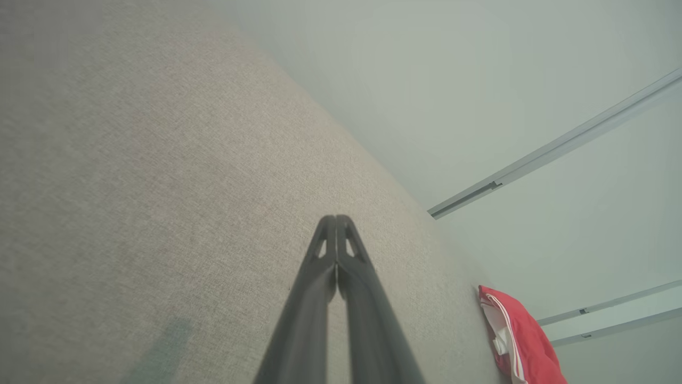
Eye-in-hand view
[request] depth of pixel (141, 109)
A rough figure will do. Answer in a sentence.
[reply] That's 20 cm.
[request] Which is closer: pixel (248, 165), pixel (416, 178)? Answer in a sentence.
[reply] That's pixel (248, 165).
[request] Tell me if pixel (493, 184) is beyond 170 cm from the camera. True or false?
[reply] false
